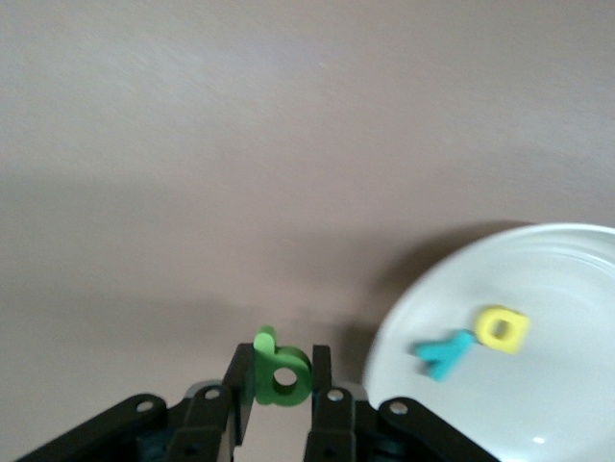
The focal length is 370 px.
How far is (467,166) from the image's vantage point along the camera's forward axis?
0.670 feet

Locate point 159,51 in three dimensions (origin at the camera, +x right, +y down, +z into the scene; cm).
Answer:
(-8.2, -9.8, 20.1)

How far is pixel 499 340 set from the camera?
20.9 centimetres

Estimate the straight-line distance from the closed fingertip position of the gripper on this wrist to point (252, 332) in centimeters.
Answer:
6.8

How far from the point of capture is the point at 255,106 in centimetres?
20.4

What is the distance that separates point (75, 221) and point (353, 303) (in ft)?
0.564

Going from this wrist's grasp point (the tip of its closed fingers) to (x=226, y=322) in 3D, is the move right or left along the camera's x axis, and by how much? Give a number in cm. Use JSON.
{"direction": "left", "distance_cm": 4.0}

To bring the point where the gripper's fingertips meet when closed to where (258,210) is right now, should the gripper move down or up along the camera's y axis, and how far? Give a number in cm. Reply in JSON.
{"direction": "up", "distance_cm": 7.2}

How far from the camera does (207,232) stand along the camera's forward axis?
217 mm

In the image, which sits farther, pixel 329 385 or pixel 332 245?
pixel 332 245

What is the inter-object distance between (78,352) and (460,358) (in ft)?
0.777

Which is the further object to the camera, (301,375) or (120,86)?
(120,86)

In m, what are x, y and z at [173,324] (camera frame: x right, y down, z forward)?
(-0.084, 0.057, 0.228)

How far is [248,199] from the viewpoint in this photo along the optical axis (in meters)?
0.213

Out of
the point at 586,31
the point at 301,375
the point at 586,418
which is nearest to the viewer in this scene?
the point at 301,375

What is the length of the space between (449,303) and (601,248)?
0.082 meters

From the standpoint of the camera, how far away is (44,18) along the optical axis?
201mm

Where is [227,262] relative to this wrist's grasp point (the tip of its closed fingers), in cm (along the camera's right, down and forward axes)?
(-3.8, -4.2, 5.6)

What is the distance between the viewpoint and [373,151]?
205 mm

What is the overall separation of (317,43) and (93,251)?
0.177 metres

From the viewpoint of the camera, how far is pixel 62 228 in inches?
8.68

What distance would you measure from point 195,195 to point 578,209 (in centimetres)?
21.6

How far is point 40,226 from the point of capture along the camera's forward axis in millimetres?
221

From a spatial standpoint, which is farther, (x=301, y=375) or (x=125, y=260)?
(x=125, y=260)

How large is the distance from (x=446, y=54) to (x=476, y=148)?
0.172 feet

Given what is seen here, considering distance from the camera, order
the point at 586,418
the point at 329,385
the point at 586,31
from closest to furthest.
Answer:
the point at 329,385, the point at 586,31, the point at 586,418

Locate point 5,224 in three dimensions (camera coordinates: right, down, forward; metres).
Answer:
(-0.183, -0.005, 0.222)
